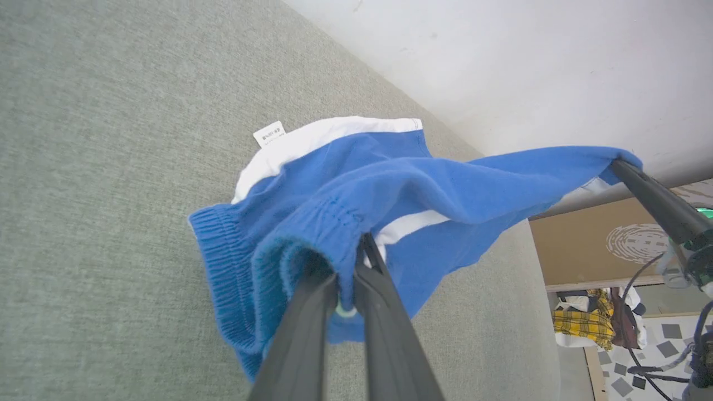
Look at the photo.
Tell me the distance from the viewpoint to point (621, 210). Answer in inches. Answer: 27.8 inches
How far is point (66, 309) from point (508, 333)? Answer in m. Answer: 0.395 metres
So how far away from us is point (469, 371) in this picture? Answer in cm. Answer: 26.1 centimetres
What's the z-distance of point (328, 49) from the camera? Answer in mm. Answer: 283 millimetres
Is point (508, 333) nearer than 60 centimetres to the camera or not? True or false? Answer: true
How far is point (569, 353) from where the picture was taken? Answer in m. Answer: 1.229 metres
